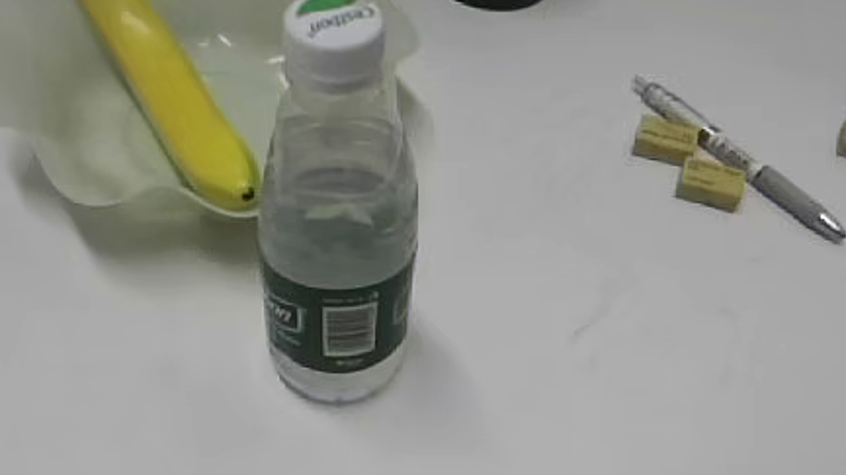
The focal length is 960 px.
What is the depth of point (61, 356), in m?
0.42
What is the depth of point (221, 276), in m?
0.45
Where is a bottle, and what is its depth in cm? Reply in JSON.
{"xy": [338, 202], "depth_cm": 32.6}
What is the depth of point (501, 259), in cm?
46.3
